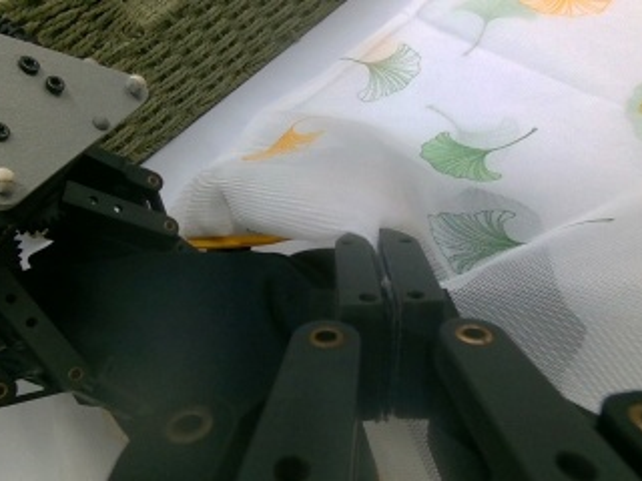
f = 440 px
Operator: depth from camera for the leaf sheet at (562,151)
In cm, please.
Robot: around 21.1 cm
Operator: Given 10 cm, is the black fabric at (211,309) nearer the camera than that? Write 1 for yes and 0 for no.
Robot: 0
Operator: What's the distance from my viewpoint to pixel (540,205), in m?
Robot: around 0.201 m
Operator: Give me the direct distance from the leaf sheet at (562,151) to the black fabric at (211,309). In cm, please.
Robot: around 18.1 cm
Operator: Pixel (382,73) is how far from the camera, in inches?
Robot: around 11.1 in
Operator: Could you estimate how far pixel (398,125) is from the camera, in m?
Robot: around 0.255 m
